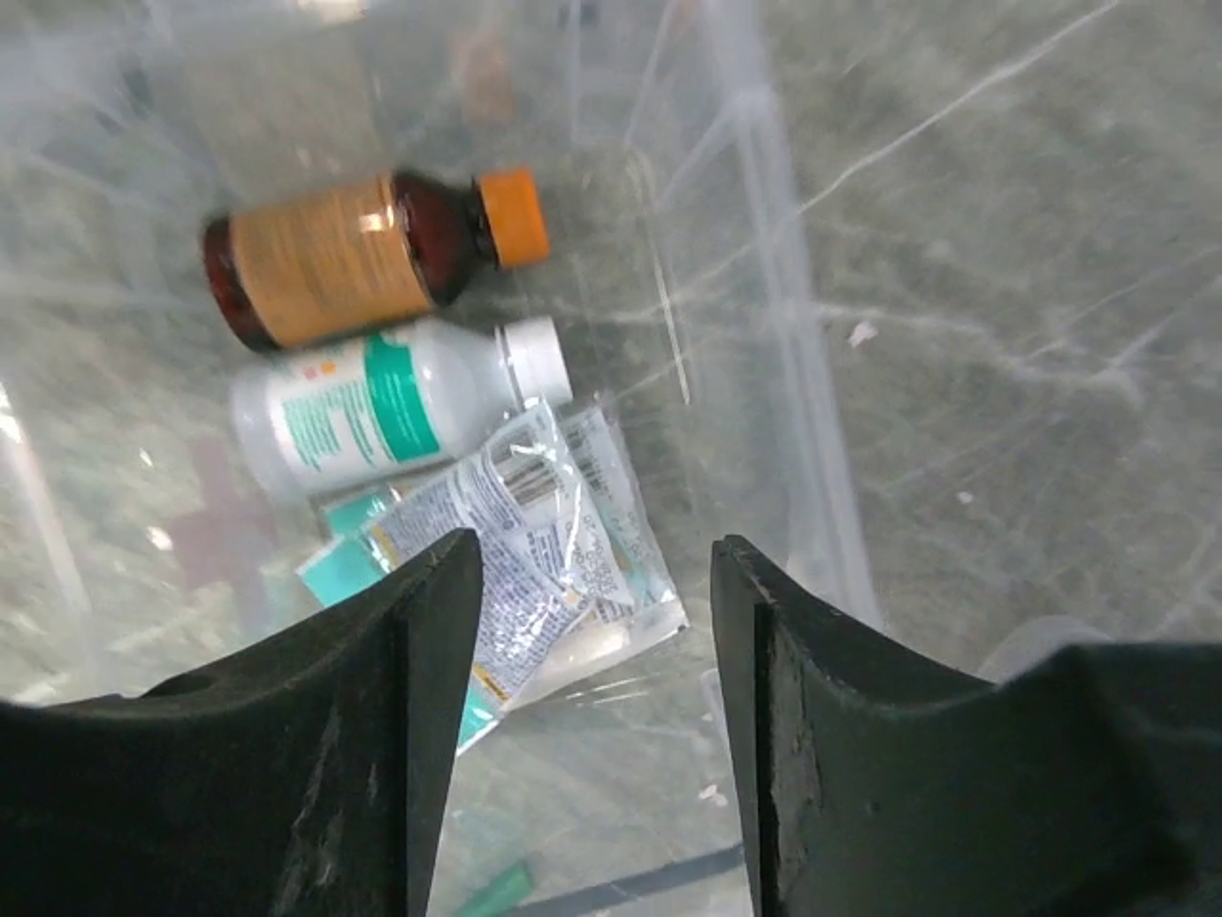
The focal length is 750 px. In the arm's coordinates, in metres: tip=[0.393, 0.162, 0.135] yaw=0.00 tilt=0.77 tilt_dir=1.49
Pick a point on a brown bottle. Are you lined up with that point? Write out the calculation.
Brown bottle: at (363, 249)
Spot straight below the gripper: (594, 473)
Error right in the image ≈ -0.067 m
Error up in the image ≈ 0.068 m
Image right, in the arm's axes = (cos(yaw), sin(yaw)) = (cos(0.00), sin(0.00)) = (1.000, 0.000)
Image up, in the arm's axes = (-sin(yaw), cos(yaw)) = (0.000, 1.000)
Move = error right · image right + error up · image up = -0.067 · (1.000, 0.000) + 0.068 · (0.000, 1.000) = (-0.067, 0.068) m
New position = tip + move = (0.393, 0.162) + (-0.067, 0.068) = (0.326, 0.230) m
Length of the move = √((-0.067)² + 0.068²) = 0.095 m
Lined up (within 0.02 m)? 0.095 ≥ 0.02, so no
